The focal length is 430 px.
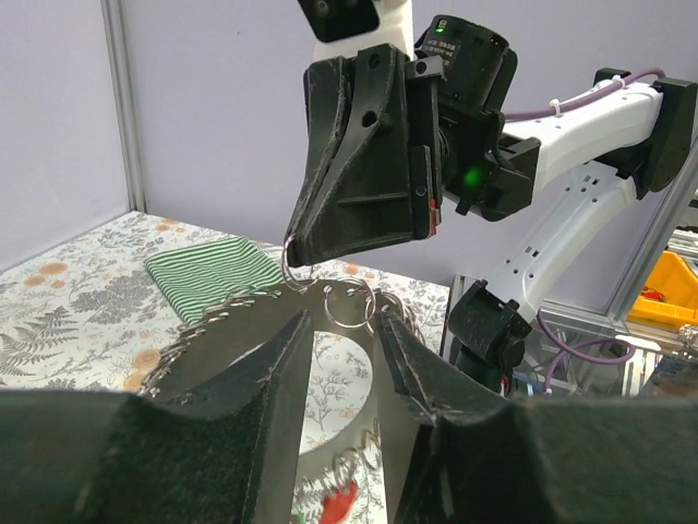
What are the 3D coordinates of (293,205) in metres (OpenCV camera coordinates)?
(-0.120, -0.129, 0.882)

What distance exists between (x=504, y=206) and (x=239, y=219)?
2.292 feet

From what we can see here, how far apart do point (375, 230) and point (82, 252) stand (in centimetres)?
73.3

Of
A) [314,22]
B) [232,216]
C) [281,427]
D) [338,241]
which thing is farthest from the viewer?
[232,216]

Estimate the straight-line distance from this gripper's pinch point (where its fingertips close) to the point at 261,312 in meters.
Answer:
0.046

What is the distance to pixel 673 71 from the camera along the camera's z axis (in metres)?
0.617

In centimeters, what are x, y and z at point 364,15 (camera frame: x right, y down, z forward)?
(0.7, -13.7, 22.8)

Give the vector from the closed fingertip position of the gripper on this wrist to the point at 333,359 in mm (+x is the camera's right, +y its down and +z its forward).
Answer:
(-22, 110, 448)

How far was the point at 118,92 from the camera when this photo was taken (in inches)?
33.41

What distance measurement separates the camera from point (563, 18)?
0.621 metres

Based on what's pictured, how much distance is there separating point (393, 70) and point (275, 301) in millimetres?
125

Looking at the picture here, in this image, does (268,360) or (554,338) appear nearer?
(268,360)

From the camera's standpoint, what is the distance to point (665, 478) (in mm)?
30

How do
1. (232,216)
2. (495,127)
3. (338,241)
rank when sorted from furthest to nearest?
(232,216) → (495,127) → (338,241)

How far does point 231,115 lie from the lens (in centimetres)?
83.0

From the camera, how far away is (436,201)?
0.765 ft

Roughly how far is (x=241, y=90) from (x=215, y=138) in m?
0.117

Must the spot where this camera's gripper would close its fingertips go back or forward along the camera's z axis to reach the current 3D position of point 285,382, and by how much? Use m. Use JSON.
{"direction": "back", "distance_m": 0.057}

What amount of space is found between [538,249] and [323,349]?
316 mm

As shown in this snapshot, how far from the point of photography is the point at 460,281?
2.738 ft

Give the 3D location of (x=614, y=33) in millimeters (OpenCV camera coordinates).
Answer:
(385, -343, 613)

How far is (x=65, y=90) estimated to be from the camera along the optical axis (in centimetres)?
74.6

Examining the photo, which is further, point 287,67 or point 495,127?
point 287,67

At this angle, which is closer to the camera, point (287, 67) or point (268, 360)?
point (268, 360)

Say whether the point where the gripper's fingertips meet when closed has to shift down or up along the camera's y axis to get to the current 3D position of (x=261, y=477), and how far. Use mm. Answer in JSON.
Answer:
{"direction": "down", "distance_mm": 16}

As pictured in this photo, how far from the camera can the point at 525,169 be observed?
34.3cm

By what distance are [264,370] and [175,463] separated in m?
0.045
